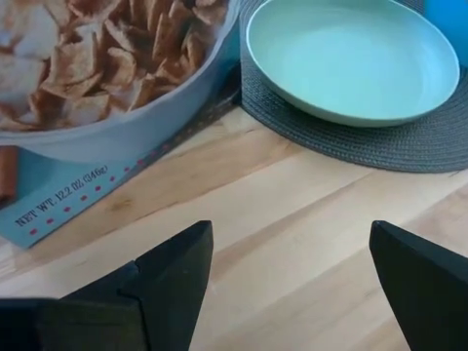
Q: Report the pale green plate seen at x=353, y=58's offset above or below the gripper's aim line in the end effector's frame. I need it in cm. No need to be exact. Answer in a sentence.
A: It's 6 centimetres up.
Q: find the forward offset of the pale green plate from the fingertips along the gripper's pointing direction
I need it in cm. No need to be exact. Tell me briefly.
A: Roughly 24 centimetres ahead of the tips.
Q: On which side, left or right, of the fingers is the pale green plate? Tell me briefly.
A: Easy: right.
